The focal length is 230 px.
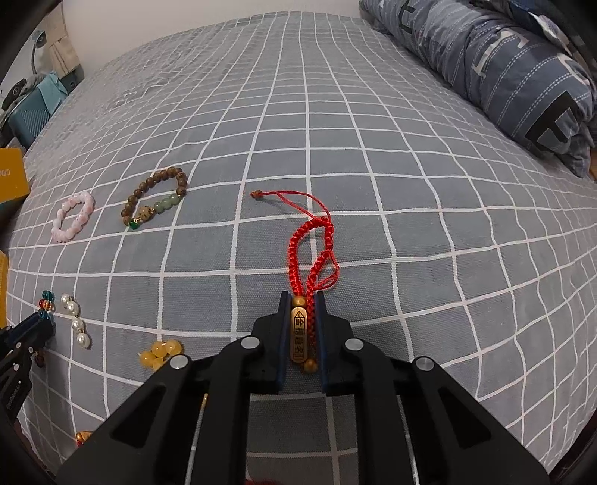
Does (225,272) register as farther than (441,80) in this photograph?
No

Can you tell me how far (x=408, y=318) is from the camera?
0.119m

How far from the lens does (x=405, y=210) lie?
0.153m

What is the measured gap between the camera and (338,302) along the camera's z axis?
0.408 ft

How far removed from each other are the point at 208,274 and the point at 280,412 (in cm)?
9.0

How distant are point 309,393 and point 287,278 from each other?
66mm

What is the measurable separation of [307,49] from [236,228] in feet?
1.805

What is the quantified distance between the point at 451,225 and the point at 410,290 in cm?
6.6

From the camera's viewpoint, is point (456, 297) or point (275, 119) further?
point (275, 119)

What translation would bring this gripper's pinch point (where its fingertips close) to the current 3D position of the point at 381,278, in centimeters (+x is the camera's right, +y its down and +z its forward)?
(4.4, -1.5, 0.2)

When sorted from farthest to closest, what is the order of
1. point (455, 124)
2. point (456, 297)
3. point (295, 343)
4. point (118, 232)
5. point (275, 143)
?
point (455, 124) > point (275, 143) > point (118, 232) > point (456, 297) > point (295, 343)

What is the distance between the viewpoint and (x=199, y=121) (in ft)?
0.751

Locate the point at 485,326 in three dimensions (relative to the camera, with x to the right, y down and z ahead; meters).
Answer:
(0.121, 0.056, 0.111)

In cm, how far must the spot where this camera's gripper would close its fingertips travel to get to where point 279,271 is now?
2.6

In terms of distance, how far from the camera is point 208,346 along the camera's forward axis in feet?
0.364

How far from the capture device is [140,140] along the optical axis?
8.60 inches

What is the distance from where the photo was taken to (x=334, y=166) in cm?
17.6

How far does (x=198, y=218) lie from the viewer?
151 millimetres

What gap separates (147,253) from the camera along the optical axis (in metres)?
0.135

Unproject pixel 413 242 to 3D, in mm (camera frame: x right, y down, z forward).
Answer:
(73, -1, 141)

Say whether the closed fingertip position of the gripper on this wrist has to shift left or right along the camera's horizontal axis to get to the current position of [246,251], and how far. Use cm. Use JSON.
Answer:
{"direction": "left", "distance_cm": 3.7}

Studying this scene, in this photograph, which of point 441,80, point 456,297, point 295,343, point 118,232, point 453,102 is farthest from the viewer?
point 441,80

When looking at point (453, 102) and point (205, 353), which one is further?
point (453, 102)

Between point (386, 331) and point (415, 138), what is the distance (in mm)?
195

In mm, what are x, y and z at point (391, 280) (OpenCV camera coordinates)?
(52, 23, 130)

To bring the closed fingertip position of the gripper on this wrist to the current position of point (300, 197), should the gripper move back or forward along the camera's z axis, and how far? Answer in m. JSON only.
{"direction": "forward", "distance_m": 0.030}

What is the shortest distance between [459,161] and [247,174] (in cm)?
20.4
